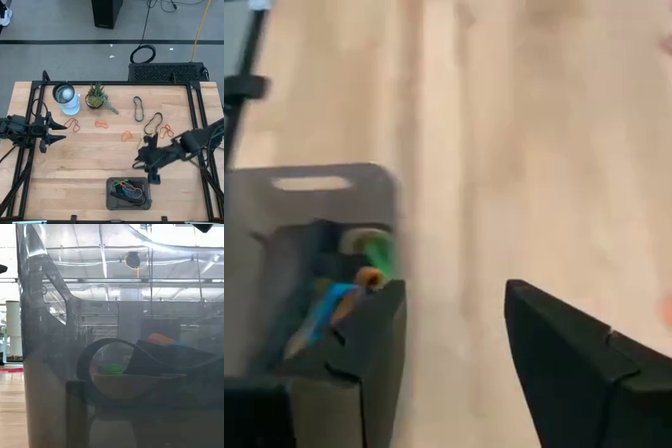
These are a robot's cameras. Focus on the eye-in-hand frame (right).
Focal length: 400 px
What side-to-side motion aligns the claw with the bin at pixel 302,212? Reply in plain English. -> Best guess: 4.1 inches to the left.
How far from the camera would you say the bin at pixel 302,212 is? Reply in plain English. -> The depth is 13.2 inches.
